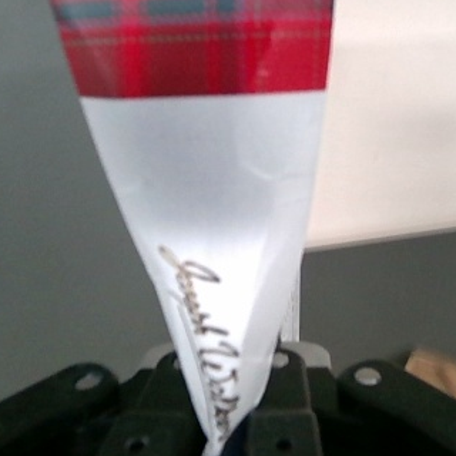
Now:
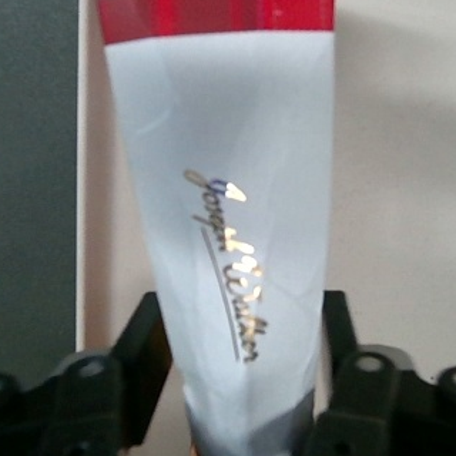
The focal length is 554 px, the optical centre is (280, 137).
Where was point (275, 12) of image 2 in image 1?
moved
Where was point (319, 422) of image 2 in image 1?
on the gripper
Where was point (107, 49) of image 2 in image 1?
moved
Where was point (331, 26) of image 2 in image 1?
moved
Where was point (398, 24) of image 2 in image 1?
out of view
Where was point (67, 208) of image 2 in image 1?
hidden
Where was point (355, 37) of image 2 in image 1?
out of view
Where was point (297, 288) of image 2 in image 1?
moved
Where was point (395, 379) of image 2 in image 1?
on the gripper
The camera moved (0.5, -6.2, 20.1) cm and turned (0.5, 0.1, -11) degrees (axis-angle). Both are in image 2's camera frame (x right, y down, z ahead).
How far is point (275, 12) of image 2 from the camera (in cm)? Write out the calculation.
In image 1: it moved, so can't triangulate
Depth by eye ≈ 8.7 cm
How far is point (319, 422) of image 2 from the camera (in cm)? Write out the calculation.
In image 1: it moves with the camera, so can't triangulate
Depth by eye ≈ 8.9 cm
